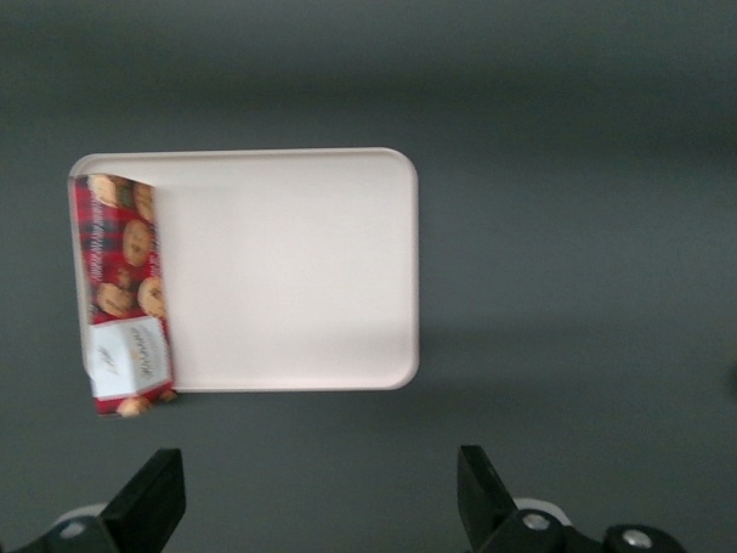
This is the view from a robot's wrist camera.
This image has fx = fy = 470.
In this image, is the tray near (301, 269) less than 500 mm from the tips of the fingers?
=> yes
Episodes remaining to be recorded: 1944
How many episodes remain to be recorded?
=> There are 1944 episodes remaining to be recorded.
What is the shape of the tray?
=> A rectangle with rounded corners.
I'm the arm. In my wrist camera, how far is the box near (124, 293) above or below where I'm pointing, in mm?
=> up 14 mm
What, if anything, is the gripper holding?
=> The gripper is not holding anything.
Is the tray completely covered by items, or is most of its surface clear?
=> Most of the surface of the tray is clear.
